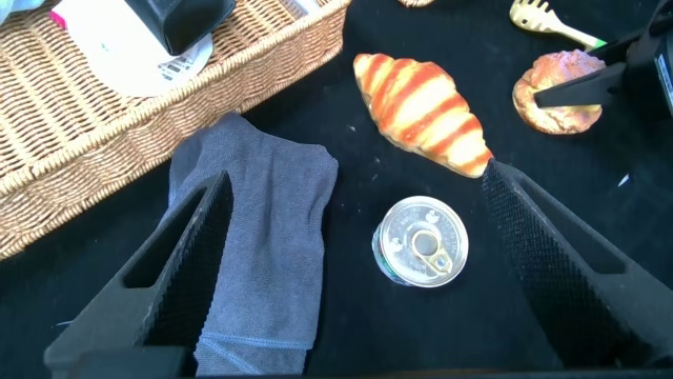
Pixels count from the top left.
[request] how long is the thing, the croissant at <426, 121>
A. 45 millimetres B. 124 millimetres C. 88 millimetres D. 63 millimetres
[reply] B
[request] need width of the croissant at <426, 121>
A. 32 millimetres B. 72 millimetres C. 48 millimetres
[reply] B
[request] how far away is the can at <419, 241> from the camera in this shot
A. 247 millimetres B. 115 millimetres C. 54 millimetres
[reply] A
[request] Need to know the nearer one: the croissant at <426, 121> or the grey cloth at <258, 333>.
A. the grey cloth B. the croissant
[reply] A
